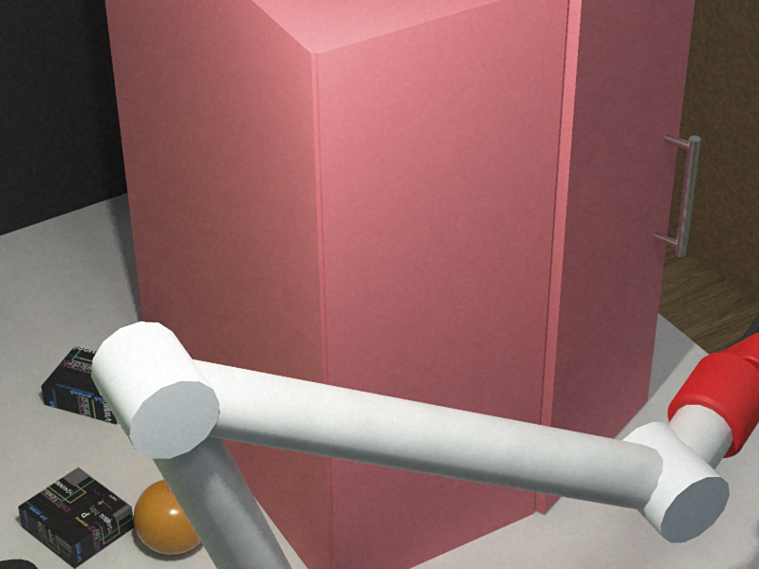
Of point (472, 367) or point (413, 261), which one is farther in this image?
point (472, 367)

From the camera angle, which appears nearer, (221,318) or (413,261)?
(413,261)

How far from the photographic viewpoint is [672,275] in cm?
344.8

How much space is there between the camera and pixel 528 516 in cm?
172.8

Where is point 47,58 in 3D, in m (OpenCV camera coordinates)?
(-0.394, -0.269, 2.024)

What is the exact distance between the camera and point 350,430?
1278 mm

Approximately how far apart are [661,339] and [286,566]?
69.9 centimetres

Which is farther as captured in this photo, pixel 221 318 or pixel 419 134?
pixel 221 318

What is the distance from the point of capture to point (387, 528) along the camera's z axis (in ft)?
5.318

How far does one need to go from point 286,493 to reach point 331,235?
14.61 inches

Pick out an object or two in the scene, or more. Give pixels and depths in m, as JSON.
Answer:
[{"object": "box", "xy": [76, 517], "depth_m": 1.689}]

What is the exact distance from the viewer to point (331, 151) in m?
1.331

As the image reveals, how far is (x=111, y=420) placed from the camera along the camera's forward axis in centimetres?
184.0

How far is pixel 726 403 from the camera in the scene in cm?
144.1

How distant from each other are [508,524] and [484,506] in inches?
1.99

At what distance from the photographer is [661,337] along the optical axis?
6.410ft

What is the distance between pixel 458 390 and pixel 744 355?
261 mm

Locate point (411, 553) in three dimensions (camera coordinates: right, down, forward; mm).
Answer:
(31, 262, 1661)
